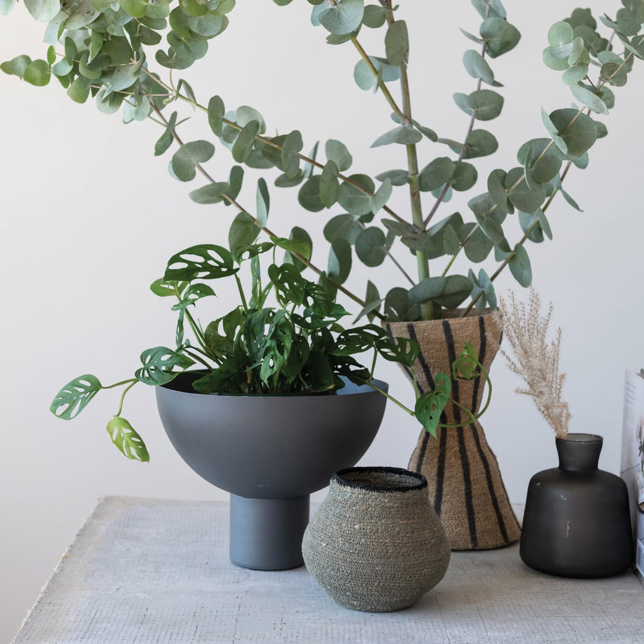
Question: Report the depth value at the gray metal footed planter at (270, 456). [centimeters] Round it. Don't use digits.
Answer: one hundred thirty-five centimetres

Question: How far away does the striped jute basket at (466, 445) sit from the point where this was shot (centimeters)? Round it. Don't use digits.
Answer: one hundred forty-eight centimetres

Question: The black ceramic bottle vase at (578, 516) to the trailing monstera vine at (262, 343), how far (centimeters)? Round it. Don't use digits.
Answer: forty-two centimetres

